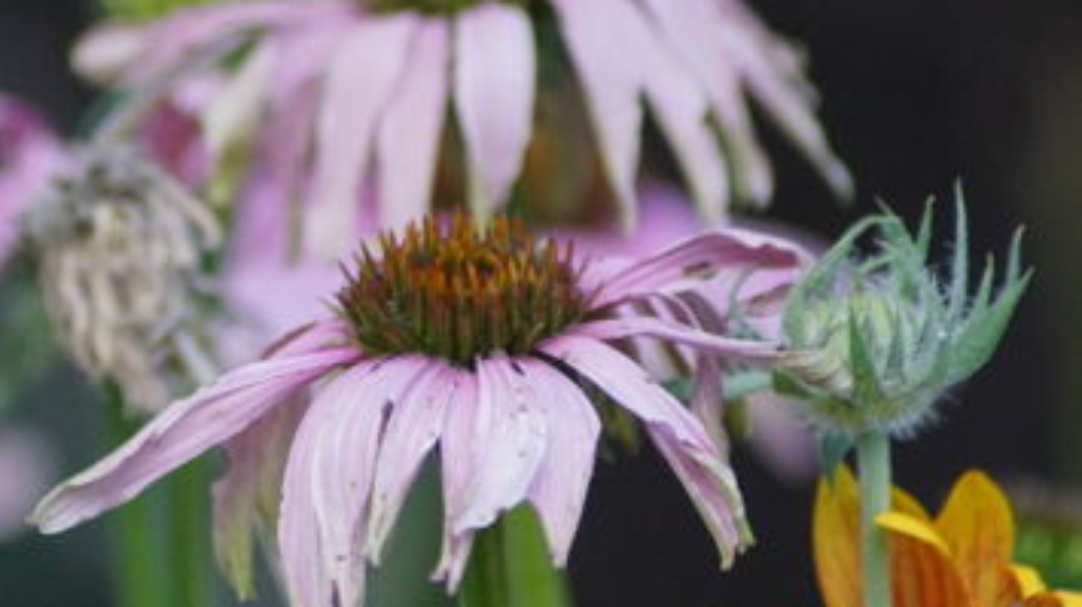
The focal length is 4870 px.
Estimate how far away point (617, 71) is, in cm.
63.3
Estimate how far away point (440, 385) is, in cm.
51.0
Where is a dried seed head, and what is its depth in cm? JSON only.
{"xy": [129, 276], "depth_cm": 61.3}
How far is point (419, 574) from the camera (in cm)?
74.8
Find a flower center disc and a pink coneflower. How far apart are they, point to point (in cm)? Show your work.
Flower center disc: at (461, 291), depth ≈ 52.5 cm
Pink coneflower: at (446, 391), depth ≈ 50.7 cm
Gap across the image ≈ 1.1 cm
Depth gap = 52.5 - 50.7 = 1.8 cm
Distance = √(gap across the image² + depth gap²) = √(1.1² + 1.8²) = 2.1 cm
